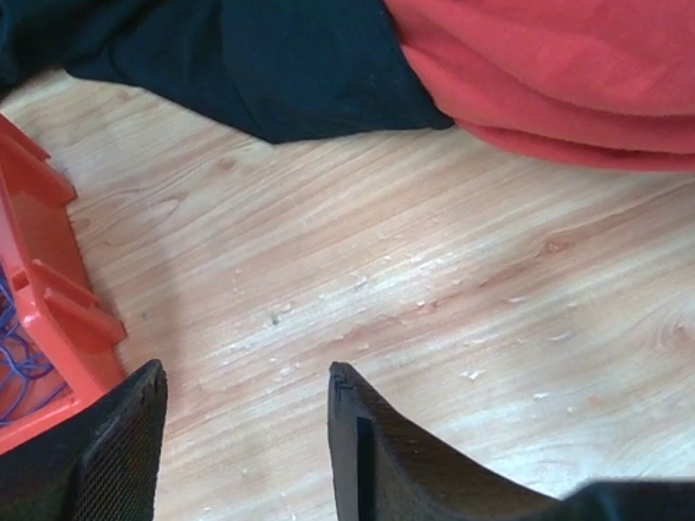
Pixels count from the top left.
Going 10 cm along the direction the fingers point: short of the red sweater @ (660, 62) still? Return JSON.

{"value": false}

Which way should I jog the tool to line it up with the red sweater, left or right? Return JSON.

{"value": "right"}

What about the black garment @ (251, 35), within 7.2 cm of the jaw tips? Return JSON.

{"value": false}

